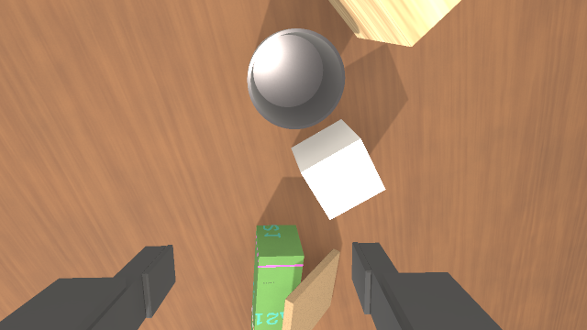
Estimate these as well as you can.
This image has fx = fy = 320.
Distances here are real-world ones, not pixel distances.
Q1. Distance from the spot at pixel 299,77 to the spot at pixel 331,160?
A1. Approximately 6.5 centimeters

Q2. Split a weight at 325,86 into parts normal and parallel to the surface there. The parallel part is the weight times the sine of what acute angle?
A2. Approximately 83 degrees

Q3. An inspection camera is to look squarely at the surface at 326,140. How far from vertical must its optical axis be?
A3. Approximately 90 degrees

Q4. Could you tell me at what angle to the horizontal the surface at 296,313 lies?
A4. Approximately 46 degrees

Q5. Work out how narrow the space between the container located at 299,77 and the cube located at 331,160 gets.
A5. Approximately 2.2 centimeters

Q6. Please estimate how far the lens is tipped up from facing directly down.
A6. Approximately 26 degrees

